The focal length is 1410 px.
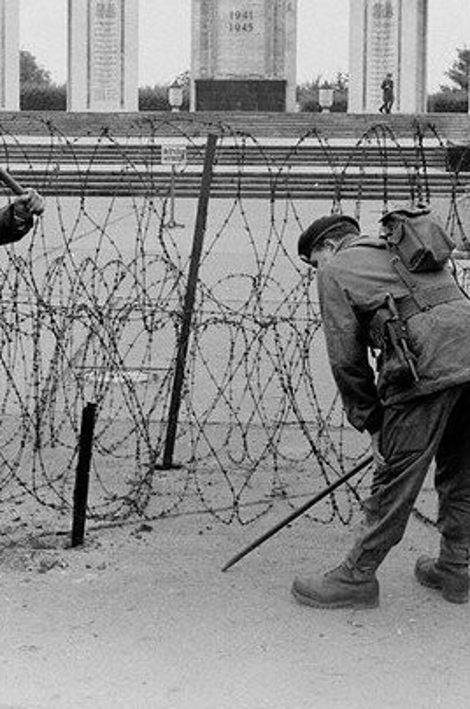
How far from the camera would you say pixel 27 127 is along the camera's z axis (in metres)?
39.8

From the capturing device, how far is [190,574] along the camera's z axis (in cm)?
578

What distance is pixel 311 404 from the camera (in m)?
9.08

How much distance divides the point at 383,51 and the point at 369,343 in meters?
40.8

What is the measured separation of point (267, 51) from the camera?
4477 centimetres

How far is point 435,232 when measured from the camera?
17.2 feet

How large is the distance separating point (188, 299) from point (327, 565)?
1796 mm

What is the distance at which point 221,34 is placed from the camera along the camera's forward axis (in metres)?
44.9

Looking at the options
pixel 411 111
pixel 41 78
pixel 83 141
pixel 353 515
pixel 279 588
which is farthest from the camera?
pixel 41 78

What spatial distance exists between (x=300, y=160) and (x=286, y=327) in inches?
736

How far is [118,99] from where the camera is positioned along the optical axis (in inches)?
1791

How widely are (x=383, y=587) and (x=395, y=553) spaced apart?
17.4 inches

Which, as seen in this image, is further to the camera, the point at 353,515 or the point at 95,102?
the point at 95,102

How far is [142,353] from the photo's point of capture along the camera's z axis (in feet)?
35.2

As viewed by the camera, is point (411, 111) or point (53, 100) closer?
point (411, 111)

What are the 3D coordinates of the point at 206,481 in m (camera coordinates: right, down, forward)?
(-0.15, 0.64, 7.17)

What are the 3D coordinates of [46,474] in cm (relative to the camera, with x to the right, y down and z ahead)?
(-93, 59, 698)

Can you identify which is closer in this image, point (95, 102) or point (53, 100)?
point (95, 102)

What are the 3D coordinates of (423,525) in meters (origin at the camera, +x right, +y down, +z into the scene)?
(0.86, 0.78, 6.52)

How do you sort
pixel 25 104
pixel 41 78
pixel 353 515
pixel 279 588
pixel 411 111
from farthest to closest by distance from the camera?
pixel 41 78, pixel 25 104, pixel 411 111, pixel 353 515, pixel 279 588

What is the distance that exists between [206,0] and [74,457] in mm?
39694

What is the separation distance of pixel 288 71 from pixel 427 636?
4160 cm

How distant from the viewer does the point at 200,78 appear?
45.0 metres
